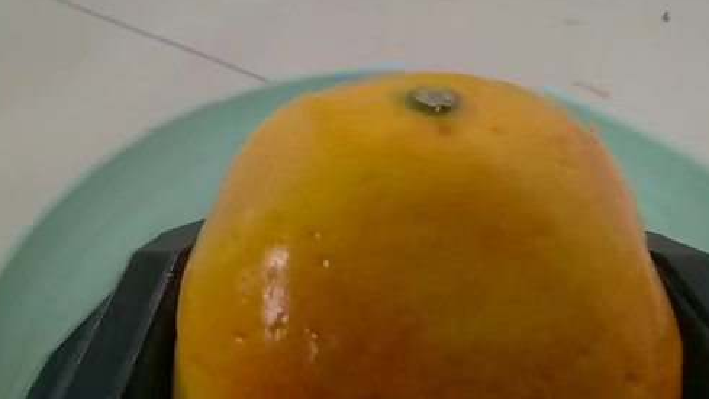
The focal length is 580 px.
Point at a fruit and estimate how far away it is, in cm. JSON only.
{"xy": [429, 350], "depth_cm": 5.6}
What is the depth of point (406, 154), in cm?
6.2
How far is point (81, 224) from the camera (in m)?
0.164
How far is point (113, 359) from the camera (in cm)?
6.1
